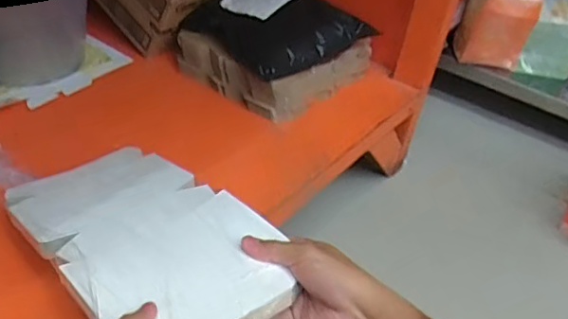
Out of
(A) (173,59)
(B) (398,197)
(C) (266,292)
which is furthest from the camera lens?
(B) (398,197)

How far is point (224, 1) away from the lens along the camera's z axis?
90.0 centimetres

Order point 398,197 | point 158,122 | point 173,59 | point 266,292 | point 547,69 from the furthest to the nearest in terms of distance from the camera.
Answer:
point 547,69
point 398,197
point 173,59
point 158,122
point 266,292

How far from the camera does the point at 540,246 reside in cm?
91.2

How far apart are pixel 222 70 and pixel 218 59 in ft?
0.060

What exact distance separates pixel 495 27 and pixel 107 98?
758 mm

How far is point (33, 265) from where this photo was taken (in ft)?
1.886

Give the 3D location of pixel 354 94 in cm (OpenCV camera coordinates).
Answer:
(10.8, -10.1, 88.2)

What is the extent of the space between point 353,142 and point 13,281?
47.9 cm

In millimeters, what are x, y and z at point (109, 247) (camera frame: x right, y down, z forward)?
(-159, 80, 496)

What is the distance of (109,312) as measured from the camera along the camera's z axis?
1.428 ft

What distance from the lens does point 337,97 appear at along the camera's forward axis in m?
0.882

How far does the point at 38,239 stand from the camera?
518mm

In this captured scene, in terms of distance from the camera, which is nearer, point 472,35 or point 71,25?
point 71,25

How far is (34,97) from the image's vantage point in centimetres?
83.1

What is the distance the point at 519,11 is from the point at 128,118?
0.759 m

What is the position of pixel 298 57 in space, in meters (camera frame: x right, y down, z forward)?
(0.020, -0.148, 0.822)

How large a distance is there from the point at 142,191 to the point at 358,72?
498 millimetres

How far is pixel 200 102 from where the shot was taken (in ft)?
2.842

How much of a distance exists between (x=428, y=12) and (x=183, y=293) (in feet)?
2.079

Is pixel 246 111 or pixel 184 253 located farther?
pixel 246 111

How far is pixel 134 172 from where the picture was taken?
24.38 inches

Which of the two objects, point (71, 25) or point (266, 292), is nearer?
point (266, 292)
